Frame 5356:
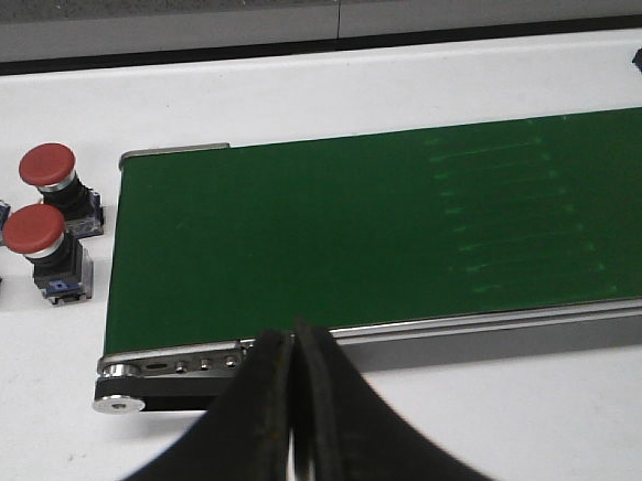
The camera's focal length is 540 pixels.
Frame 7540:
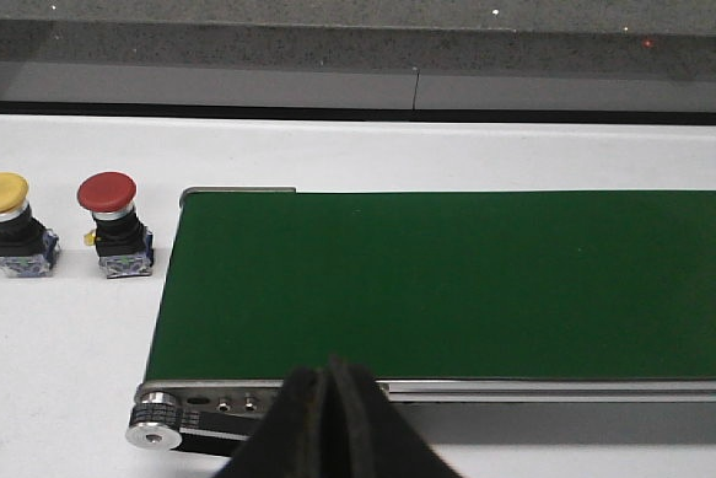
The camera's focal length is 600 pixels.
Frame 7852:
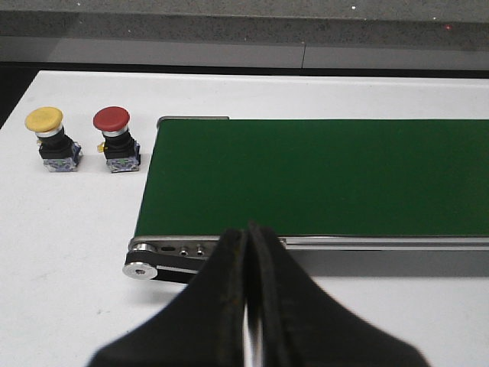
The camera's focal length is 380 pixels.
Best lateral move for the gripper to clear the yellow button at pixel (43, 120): right.
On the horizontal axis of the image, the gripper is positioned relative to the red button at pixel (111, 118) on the right.
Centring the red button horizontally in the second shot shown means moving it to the right.
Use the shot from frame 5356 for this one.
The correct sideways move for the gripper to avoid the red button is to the right.
